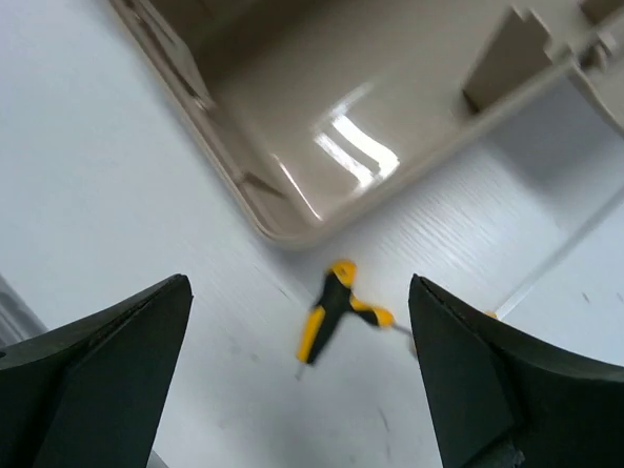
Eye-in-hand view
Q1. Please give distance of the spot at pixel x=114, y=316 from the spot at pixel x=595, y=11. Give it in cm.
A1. 34.5 centimeters

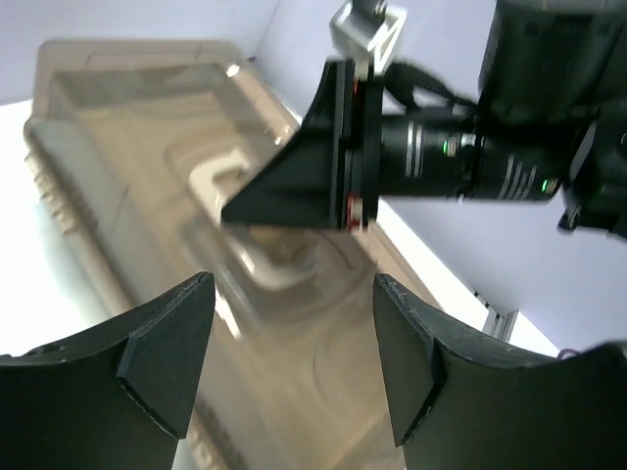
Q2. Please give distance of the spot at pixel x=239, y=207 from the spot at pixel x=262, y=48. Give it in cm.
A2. 66.4 centimeters

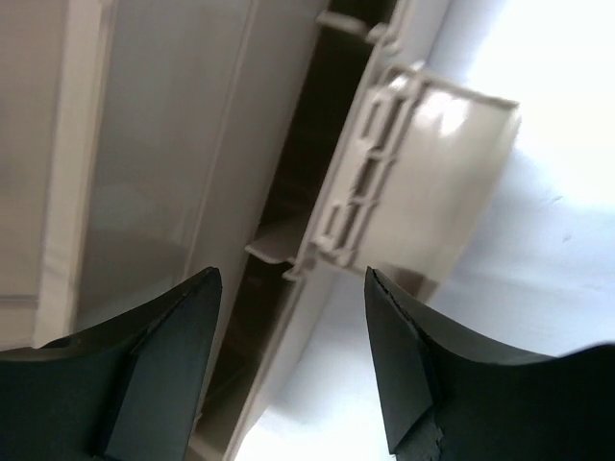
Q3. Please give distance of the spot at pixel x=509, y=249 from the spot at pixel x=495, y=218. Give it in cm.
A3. 2.0 centimeters

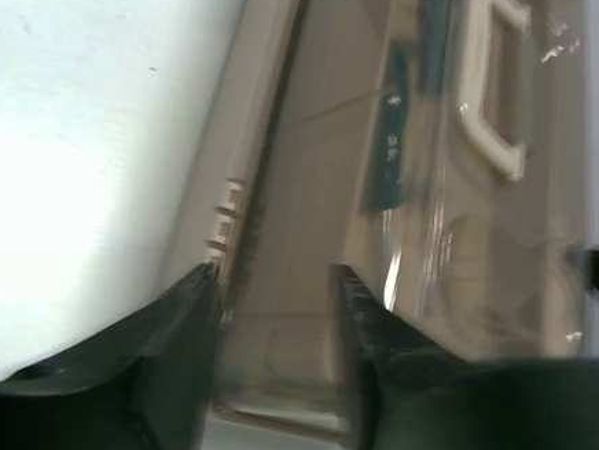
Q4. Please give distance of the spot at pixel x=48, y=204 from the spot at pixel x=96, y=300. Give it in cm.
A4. 6.9 centimeters

